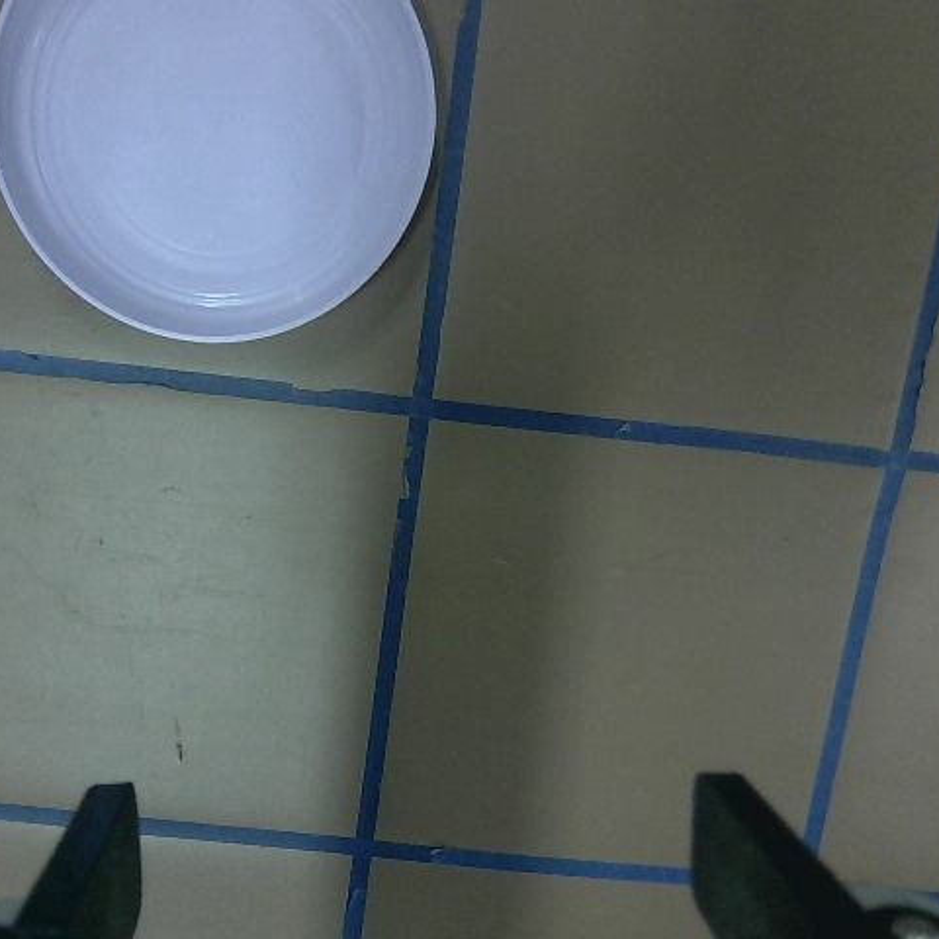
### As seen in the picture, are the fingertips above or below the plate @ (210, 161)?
Below

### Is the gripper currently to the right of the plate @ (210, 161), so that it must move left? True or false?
True

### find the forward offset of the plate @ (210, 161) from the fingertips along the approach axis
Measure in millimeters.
286 millimeters

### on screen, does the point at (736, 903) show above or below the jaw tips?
Below

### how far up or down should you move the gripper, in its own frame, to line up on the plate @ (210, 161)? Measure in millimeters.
Up by 173 millimeters

